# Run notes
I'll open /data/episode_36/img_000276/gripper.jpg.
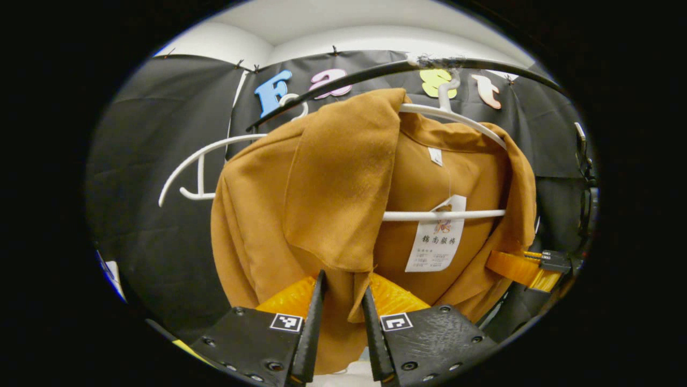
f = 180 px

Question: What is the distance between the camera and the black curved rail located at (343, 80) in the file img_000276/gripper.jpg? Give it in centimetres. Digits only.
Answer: 16

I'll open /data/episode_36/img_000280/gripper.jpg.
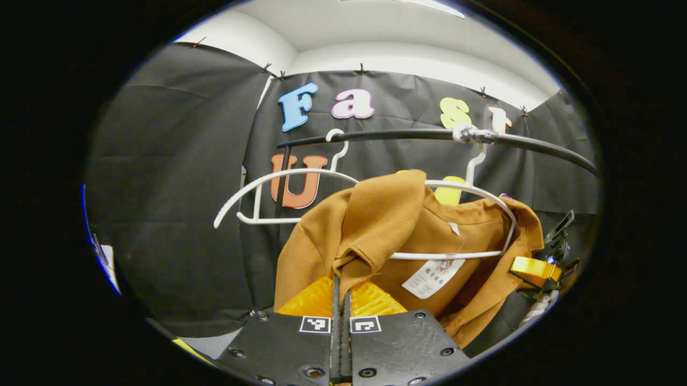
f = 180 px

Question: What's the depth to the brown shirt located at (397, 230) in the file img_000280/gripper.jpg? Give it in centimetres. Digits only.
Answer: 13

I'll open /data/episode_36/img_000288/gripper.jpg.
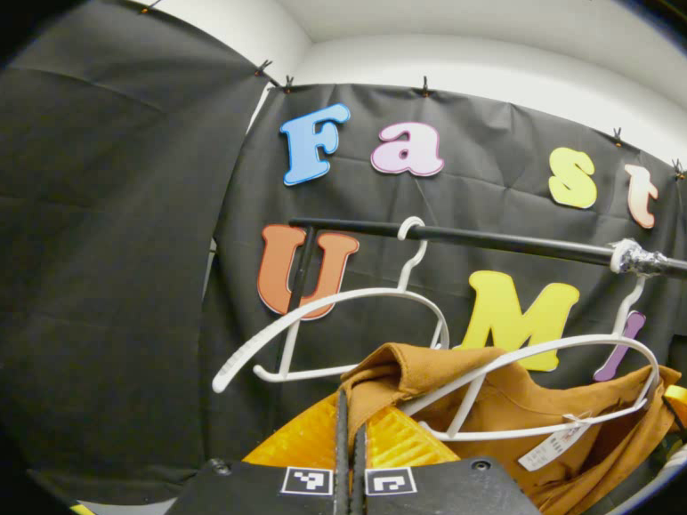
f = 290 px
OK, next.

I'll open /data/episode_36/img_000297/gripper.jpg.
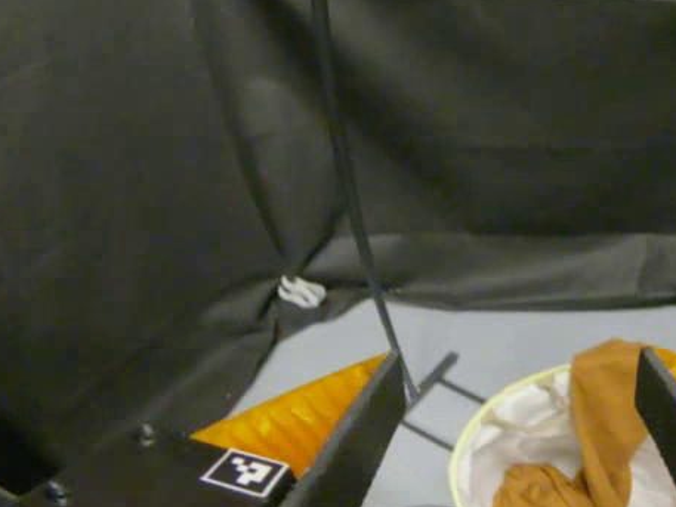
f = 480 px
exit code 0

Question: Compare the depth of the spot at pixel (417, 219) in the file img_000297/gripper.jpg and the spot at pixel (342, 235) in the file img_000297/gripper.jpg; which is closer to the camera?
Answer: spot at pixel (417, 219) in the file img_000297/gripper.jpg

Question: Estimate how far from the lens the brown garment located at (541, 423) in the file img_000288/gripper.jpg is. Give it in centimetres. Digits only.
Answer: 14

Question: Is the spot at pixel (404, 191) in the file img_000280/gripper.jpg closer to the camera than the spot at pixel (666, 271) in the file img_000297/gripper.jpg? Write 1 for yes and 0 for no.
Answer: 1

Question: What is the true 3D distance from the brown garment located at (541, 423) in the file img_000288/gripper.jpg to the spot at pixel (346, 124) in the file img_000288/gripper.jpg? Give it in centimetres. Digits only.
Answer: 93

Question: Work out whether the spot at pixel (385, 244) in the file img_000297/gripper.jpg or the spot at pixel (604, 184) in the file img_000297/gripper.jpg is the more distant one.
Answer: spot at pixel (385, 244) in the file img_000297/gripper.jpg

